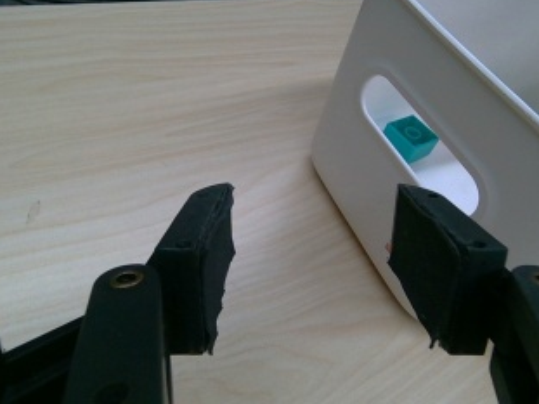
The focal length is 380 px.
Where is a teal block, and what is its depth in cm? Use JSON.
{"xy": [413, 139], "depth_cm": 29.8}
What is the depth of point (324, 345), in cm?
22.0
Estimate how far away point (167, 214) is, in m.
0.246
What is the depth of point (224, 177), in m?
0.271
